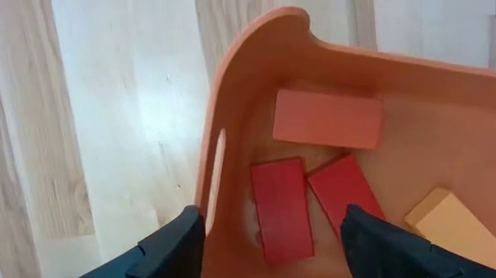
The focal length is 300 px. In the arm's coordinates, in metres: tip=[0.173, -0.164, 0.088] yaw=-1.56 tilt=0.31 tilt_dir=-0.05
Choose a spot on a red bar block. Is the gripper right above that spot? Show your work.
Red bar block: at (277, 176)
Where the gripper would land: (258, 195)
Gap right in the image ≈ 0.011 m
Gap up in the image ≈ 0.012 m
Image right, in the arm's axes = (cos(yaw), sin(yaw)) = (cos(-1.56), sin(-1.56)) = (0.011, -1.000)
Image up, in the arm's axes = (-sin(yaw), cos(yaw)) = (1.000, 0.011)
Move = gap right · image right + gap up · image up = 0.011 · (0.011, -1.000) + 0.012 · (1.000, 0.011) = (0.012, -0.011) m
Goal = tip + move = (0.173, -0.164) + (0.012, -0.011) = (0.185, -0.175) m
Distance to move = √(0.012² + (-0.011)²) = 0.016 m
Lined up (within 0.02 m)? 0.016 < 0.02, so yes
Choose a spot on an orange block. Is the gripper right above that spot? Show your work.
Orange block: at (327, 120)
Where the gripper would land: (258, 195)
Gap right in the image ≈ 0.039 m
Gap up in the image ≈ 0.045 m
Image right, in the arm's axes = (cos(yaw), sin(yaw)) = (cos(-1.56), sin(-1.56)) = (0.011, -1.000)
Image up, in the arm's axes = (-sin(yaw), cos(yaw)) = (1.000, 0.011)
Move = gap right · image right + gap up · image up = 0.039 · (0.011, -1.000) + 0.045 · (1.000, 0.011) = (0.045, -0.039) m
Goal = tip + move = (0.173, -0.164) + (0.045, -0.039) = (0.218, -0.203) m
Distance to move = √(0.045² + (-0.039)²) = 0.060 m
Lined up (within 0.02 m)? 0.060 ≥ 0.02, so no
